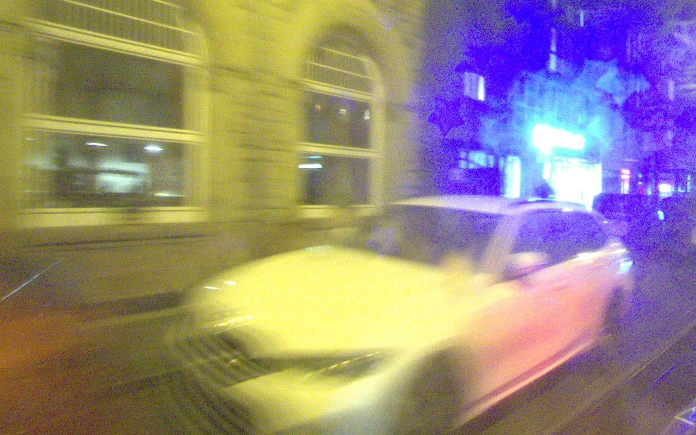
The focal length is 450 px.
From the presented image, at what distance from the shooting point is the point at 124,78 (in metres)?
4.89

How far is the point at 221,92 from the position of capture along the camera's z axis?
17.9 feet

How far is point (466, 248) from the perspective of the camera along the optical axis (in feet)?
13.6

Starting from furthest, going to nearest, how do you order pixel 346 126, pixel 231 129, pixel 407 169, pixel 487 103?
1. pixel 487 103
2. pixel 346 126
3. pixel 407 169
4. pixel 231 129

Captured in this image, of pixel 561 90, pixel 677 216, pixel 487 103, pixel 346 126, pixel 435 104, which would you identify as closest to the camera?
pixel 346 126

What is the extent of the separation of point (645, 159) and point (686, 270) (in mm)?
28996

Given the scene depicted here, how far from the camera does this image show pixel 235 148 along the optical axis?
18.5ft

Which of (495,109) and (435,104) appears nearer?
(435,104)

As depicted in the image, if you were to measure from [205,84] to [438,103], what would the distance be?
42.4ft

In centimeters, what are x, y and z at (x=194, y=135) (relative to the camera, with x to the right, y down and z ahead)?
(-197, -102, 559)

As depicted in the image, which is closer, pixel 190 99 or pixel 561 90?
pixel 190 99

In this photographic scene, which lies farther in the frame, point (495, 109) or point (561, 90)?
point (561, 90)

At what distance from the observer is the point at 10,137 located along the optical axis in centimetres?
408

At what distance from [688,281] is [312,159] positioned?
736 cm

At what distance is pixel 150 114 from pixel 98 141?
65cm

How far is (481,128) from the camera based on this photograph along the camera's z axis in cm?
1857

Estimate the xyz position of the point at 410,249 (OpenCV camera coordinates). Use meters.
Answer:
(0.62, 0.31, 4.51)

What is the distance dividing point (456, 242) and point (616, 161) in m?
27.2

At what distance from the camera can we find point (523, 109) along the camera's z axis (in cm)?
1939

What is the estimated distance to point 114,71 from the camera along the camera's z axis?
484cm

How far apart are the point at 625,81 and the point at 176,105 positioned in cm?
2982

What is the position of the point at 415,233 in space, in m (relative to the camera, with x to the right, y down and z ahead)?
(0.69, 0.15, 4.64)

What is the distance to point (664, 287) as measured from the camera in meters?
7.44
